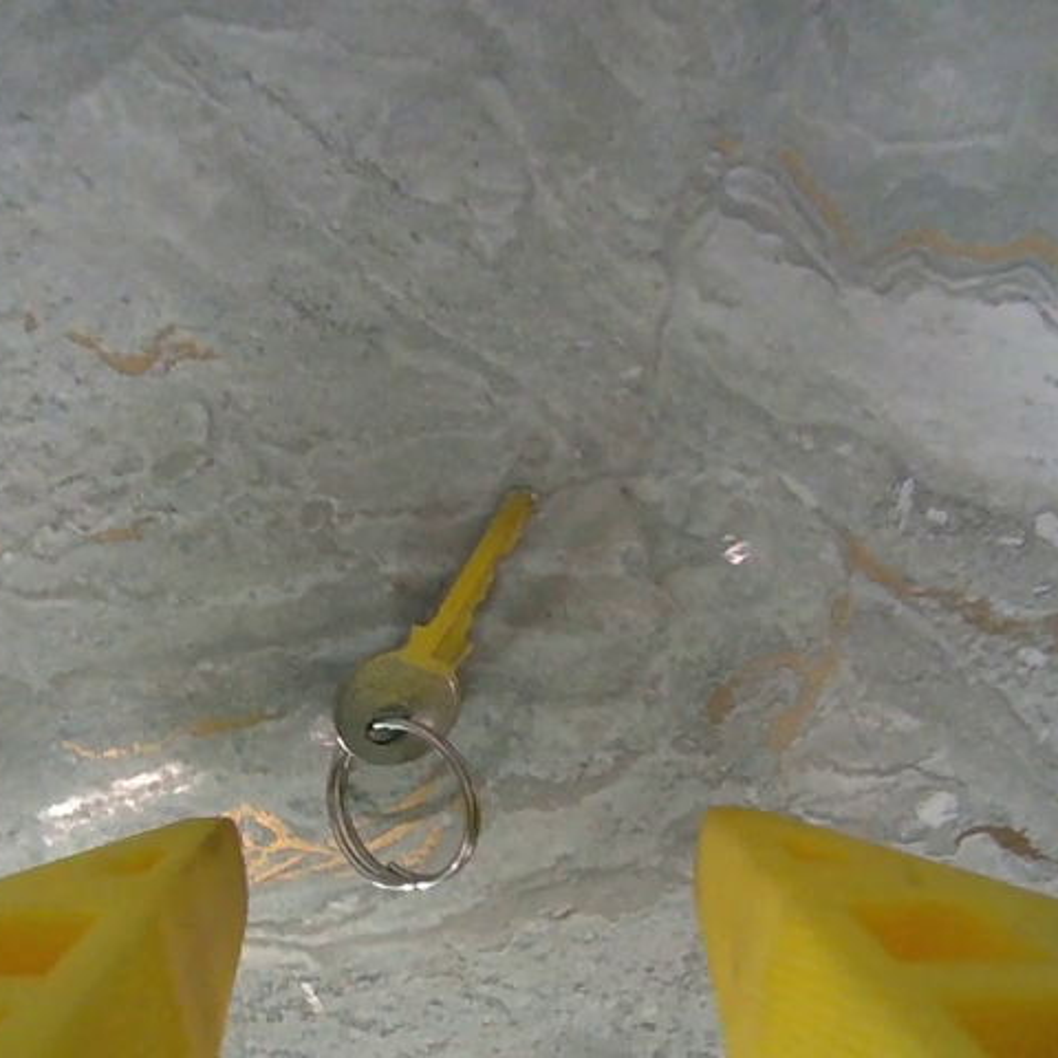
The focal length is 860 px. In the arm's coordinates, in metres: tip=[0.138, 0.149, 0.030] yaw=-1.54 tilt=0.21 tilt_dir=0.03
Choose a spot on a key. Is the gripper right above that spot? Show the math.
Key: at (439, 640)
Spot straight below the gripper: (471, 762)
Error right in the picture: about -0.003 m
Error up in the picture: about 0.018 m
Picture right, in the arm's axes = (cos(yaw), sin(yaw)) = (cos(-1.54), sin(-1.54)) = (0.031, -1.000)
Picture up, in the arm's axes = (-sin(yaw), cos(yaw)) = (1.000, 0.031)
Move = error right * picture right + error up * picture up = -0.003 * (0.031, -1.000) + 0.018 * (1.000, 0.031) = (0.018, 0.004) m
Target = tip + move = (0.138, 0.149) + (0.018, 0.004) = (0.156, 0.153) m
Length of the move = sqrt(0.018^2 + 0.004^2) = 0.018 m
Lined up (within 0.02 m)? 0.018 < 0.02, so yes
